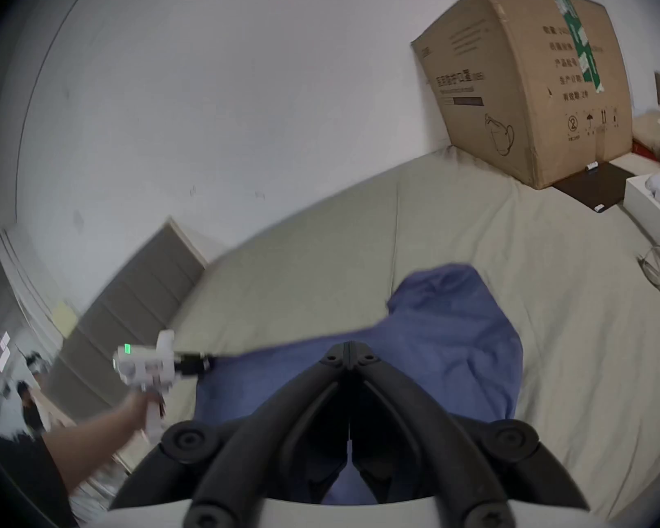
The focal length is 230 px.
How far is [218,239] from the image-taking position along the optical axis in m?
1.247

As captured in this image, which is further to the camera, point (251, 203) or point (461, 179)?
point (251, 203)

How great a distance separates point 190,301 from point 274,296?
646 millimetres

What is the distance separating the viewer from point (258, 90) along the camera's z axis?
2.558ft

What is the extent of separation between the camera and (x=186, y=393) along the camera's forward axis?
0.486m

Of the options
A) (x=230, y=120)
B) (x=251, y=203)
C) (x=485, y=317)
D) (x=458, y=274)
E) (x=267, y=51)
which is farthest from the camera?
(x=251, y=203)

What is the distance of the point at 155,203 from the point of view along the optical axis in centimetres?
112.7

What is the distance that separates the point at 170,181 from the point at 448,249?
1354 millimetres

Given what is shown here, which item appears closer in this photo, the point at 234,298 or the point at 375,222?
the point at 375,222

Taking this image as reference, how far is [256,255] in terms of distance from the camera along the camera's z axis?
94.3 centimetres

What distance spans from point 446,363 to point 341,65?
1.036 meters

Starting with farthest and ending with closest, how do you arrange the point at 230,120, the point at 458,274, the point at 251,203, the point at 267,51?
the point at 251,203, the point at 230,120, the point at 267,51, the point at 458,274

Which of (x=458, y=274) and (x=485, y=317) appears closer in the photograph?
(x=485, y=317)

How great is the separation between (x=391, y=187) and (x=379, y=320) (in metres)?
0.568

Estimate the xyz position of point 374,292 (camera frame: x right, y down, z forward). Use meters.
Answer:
(0.086, 0.056, 0.438)

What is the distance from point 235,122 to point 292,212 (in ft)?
1.708

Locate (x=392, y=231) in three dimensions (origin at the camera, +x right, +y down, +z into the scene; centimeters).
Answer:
(15.7, -8.2, 56.5)

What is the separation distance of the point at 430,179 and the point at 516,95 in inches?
15.74

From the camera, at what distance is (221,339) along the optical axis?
1.945 ft

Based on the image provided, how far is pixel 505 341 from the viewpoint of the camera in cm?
23.1

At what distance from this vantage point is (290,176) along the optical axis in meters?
1.014

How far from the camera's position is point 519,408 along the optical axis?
0.551 ft

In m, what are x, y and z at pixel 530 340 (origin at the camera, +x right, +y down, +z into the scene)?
(0.256, 0.105, 0.214)
